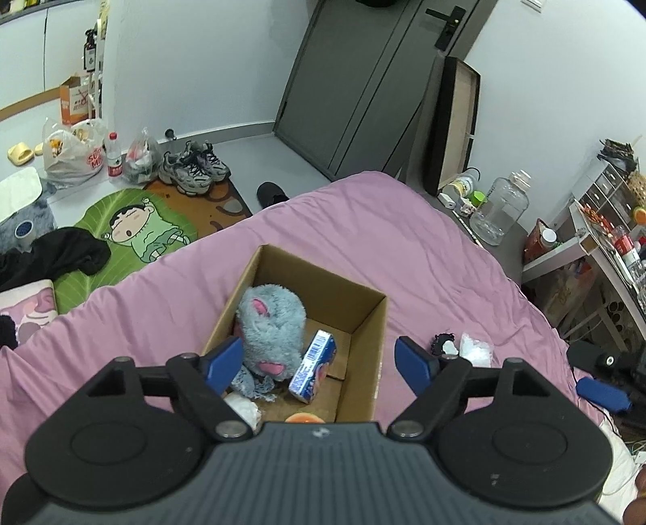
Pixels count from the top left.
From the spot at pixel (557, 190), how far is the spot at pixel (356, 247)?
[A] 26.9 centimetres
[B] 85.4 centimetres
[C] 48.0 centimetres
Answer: [B] 85.4 centimetres
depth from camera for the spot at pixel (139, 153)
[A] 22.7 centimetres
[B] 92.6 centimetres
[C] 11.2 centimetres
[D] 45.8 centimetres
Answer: [B] 92.6 centimetres
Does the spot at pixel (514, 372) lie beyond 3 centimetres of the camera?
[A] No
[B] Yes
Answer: [B] Yes
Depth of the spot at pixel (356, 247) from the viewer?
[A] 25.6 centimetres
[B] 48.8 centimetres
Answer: [B] 48.8 centimetres
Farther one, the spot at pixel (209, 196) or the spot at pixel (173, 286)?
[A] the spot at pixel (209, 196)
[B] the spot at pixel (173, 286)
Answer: [A] the spot at pixel (209, 196)
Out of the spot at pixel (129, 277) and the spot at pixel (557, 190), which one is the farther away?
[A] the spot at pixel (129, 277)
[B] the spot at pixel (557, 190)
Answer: [B] the spot at pixel (557, 190)
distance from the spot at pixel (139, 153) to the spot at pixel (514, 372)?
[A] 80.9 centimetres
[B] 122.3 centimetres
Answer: [B] 122.3 centimetres
